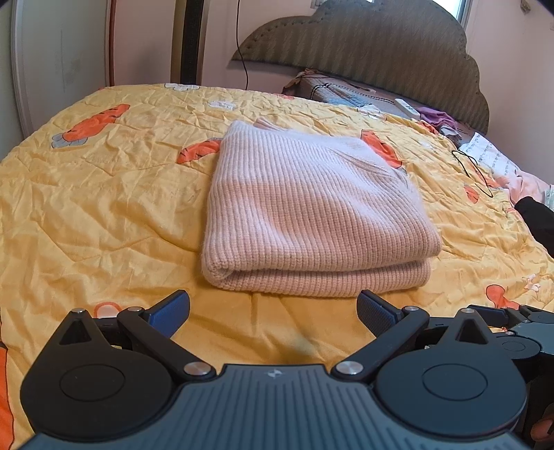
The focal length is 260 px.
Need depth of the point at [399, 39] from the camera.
111.0 cm
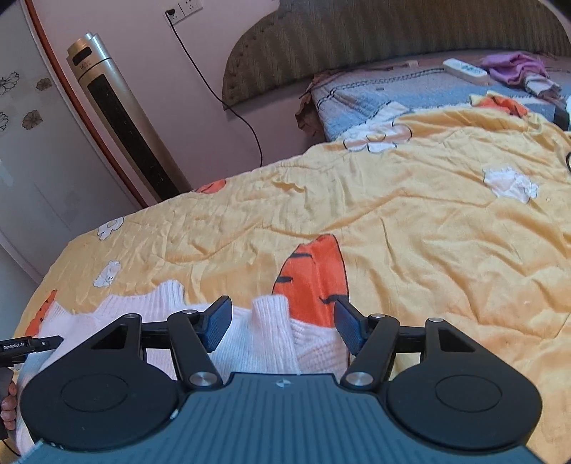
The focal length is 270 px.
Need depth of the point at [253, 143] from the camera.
114.7 cm
